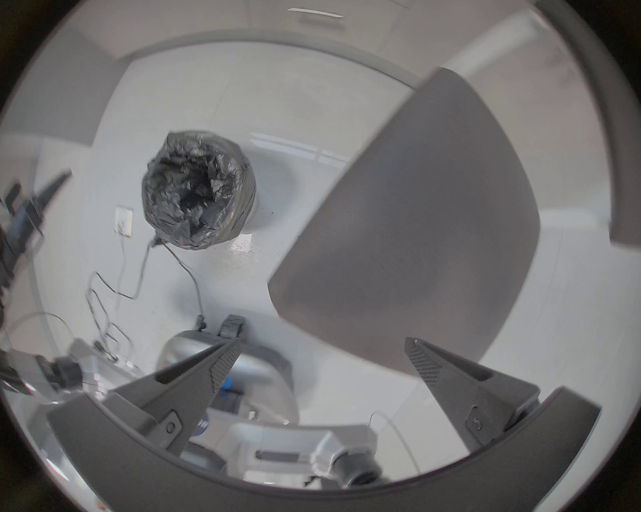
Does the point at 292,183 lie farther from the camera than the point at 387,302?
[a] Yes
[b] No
a
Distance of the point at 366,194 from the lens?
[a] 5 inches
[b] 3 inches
a
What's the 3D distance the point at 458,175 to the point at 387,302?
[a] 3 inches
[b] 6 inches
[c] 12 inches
b
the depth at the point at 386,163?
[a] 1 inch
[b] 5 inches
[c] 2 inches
b
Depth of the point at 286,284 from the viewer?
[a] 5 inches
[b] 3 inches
a
